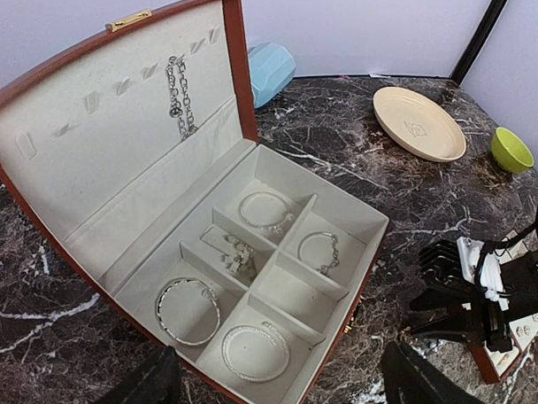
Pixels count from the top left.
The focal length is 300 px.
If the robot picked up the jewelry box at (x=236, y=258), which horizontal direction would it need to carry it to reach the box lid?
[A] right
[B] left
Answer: B
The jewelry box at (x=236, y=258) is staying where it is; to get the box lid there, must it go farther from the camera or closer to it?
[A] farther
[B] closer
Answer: A
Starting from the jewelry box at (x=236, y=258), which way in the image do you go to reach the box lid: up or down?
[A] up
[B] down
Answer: A
